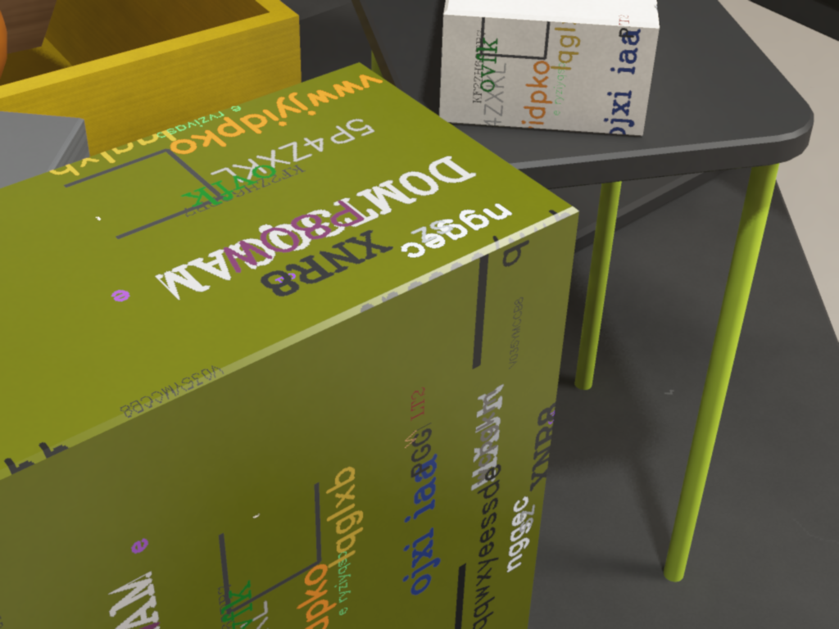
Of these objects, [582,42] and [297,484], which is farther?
[582,42]

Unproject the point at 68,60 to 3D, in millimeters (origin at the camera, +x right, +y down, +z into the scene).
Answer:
(-171, -124, 652)

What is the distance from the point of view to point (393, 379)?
207mm

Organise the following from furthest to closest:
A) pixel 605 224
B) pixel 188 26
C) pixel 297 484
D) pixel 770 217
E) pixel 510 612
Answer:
pixel 770 217 > pixel 188 26 > pixel 605 224 > pixel 510 612 > pixel 297 484

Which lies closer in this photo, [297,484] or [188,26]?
[297,484]

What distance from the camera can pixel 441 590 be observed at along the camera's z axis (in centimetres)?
25.1

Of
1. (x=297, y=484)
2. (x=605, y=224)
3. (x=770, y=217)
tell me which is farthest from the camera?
(x=770, y=217)

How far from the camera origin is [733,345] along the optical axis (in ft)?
1.164

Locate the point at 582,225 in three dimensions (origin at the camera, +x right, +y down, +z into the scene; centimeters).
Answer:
(6.6, -3.6, 54.5)

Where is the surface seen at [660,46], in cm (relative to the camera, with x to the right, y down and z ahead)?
(6.1, -6.7, 33.5)

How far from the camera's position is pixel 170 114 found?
17.19 inches

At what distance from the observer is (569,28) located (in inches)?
11.25

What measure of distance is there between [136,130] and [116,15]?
16.0 cm

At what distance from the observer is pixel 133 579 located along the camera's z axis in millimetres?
193

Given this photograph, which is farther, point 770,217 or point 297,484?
point 770,217

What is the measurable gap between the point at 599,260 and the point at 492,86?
16.0 cm

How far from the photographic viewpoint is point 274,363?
18.7 centimetres

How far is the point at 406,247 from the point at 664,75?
0.142 m

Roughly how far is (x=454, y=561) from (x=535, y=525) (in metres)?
0.021

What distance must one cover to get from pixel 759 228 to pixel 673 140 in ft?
0.144

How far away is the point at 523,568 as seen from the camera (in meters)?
0.268

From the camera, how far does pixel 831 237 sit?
64.01 inches

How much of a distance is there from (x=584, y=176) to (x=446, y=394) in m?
0.096
